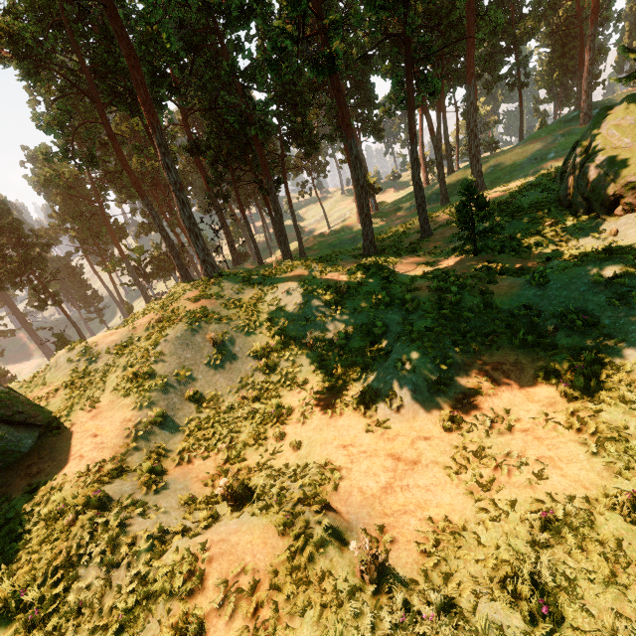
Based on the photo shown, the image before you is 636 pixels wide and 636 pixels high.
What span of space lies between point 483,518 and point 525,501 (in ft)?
2.78

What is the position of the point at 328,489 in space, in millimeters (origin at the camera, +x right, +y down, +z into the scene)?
(238, 3906, 7246)

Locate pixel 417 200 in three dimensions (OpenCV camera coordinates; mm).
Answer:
(6757, -7968, 21516)

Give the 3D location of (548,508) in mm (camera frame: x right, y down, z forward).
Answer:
(3934, 3254, 5438)

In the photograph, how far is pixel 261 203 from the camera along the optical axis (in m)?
67.2

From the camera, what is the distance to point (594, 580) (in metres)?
4.32

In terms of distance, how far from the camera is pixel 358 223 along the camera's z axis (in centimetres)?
4556

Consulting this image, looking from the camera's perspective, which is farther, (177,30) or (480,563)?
(177,30)

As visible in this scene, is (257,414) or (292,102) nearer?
(257,414)

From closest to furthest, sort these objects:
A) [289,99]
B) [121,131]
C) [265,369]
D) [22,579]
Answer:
[22,579] → [265,369] → [289,99] → [121,131]

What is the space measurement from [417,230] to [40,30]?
102ft

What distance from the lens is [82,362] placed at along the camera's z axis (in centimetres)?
1427

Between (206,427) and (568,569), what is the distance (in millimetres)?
10176

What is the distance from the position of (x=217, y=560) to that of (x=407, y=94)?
23.9 meters

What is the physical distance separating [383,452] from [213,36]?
3175cm

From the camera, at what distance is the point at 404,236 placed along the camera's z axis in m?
24.7

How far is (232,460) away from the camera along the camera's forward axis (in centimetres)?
953

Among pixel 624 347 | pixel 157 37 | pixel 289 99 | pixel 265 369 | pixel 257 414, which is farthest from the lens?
pixel 289 99

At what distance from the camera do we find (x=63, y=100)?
1041 inches

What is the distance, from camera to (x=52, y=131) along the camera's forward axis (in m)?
23.0

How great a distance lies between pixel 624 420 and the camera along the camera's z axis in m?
6.39

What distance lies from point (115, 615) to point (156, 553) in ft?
3.36
